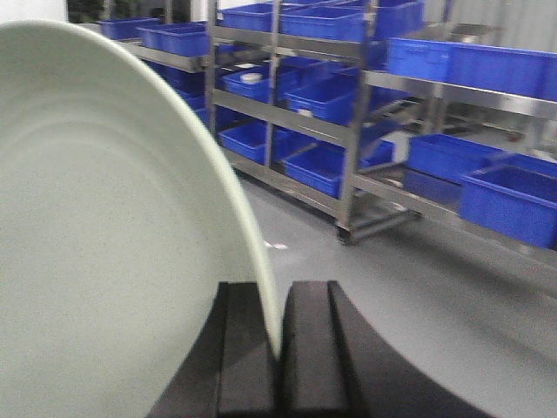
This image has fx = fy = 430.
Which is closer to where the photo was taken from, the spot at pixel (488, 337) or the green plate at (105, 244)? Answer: the green plate at (105, 244)
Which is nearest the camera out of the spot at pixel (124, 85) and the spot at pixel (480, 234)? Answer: the spot at pixel (124, 85)
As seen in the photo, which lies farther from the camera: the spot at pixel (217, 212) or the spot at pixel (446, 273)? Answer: the spot at pixel (446, 273)
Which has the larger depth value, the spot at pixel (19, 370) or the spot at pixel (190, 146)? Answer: the spot at pixel (19, 370)
